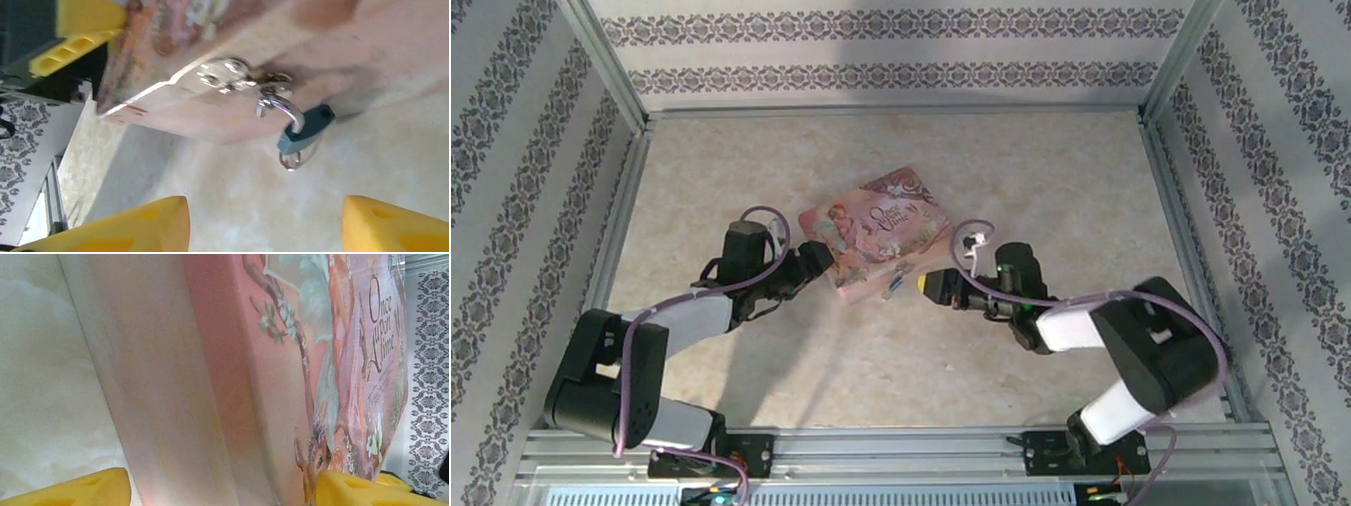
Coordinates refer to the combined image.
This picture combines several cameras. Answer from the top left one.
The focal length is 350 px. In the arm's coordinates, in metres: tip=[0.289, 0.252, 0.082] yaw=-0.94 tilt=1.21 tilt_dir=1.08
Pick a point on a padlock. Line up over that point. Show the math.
Padlock: pixel (307, 127)
Going straight down, the gripper lands at: (406, 236)
Error right in the image ≈ -0.021 m
Error up in the image ≈ 0.045 m
Image right, in the arm's axes = (cos(yaw), sin(yaw)) = (cos(-0.94), sin(-0.94)) = (0.590, -0.808)
Image up, in the arm's axes = (-sin(yaw), cos(yaw)) = (0.808, 0.590)
Move = error right · image right + error up · image up = -0.021 · (0.590, -0.808) + 0.045 · (0.808, 0.590) = (0.024, 0.044) m
Goal = tip + move = (0.289, 0.252) + (0.024, 0.044) = (0.313, 0.296) m
Length of the move = √(0.024² + 0.044²) = 0.050 m
Lined up already (within 0.02 m)? 0.050 ≥ 0.02, so no
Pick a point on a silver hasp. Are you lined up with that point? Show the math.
Silver hasp: pixel (233, 76)
Going straight down, the gripper lands at: (406, 236)
Error right in the image ≈ -0.015 m
Error up in the image ≈ 0.049 m
Image right, in the arm's axes = (cos(yaw), sin(yaw)) = (cos(-0.94), sin(-0.94)) = (0.590, -0.808)
Image up, in the arm's axes = (-sin(yaw), cos(yaw)) = (0.808, 0.590)
Move = error right · image right + error up · image up = -0.015 · (0.590, -0.808) + 0.049 · (0.808, 0.590) = (0.031, 0.041) m
Goal = tip + move = (0.289, 0.252) + (0.031, 0.041) = (0.320, 0.293) m
Length of the move = √(0.031² + 0.041²) = 0.051 m
Lined up (within 0.02 m)? 0.051 ≥ 0.02, so no
